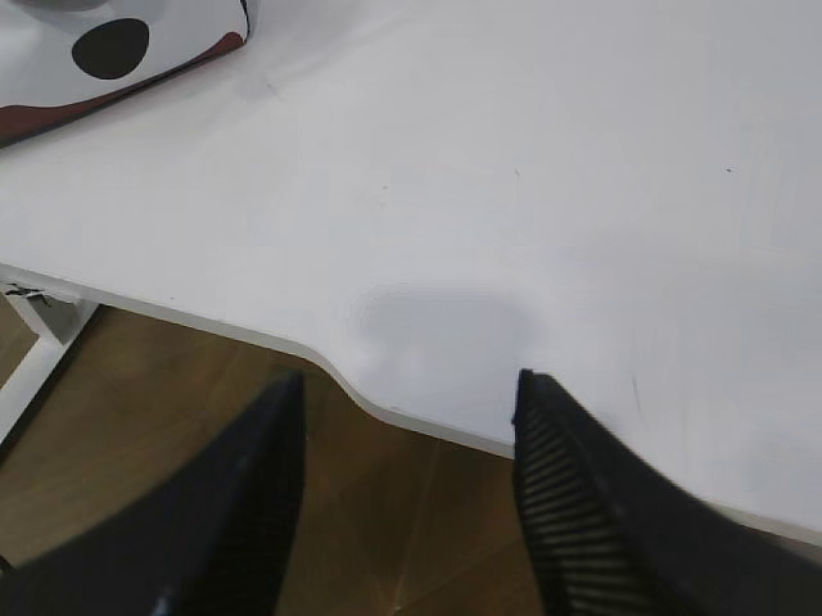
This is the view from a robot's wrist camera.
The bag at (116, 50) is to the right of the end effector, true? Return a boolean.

false

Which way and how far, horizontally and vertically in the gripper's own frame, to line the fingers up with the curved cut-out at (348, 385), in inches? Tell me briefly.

Move the gripper 1.1 in left and 4.7 in down.

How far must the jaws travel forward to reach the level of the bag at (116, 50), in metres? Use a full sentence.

For the fingertips to be even with the bag at (116, 50), the arm must advance 0.362 m.

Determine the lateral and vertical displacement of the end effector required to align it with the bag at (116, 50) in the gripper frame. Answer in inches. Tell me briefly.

It's 7.5 in left and 1.5 in up.

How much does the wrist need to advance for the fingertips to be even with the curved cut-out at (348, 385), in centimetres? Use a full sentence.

The fingertips would draw even with the curved cut-out at (348, 385) after a forward move of 19.1 cm.

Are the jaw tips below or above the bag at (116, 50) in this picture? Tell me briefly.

The jaw tips appear below the bag at (116, 50) in the picture.

